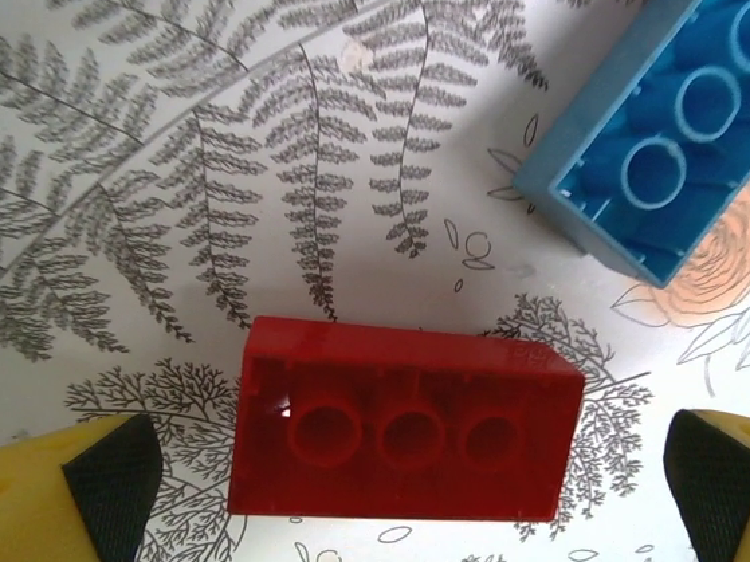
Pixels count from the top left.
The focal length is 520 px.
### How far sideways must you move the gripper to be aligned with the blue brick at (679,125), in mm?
49 right

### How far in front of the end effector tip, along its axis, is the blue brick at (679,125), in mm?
26

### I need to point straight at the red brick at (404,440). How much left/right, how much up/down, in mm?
1 left, 5 down

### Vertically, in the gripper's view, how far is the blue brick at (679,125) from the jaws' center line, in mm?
50 up

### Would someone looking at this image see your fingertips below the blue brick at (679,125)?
yes

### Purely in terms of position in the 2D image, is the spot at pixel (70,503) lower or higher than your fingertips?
lower

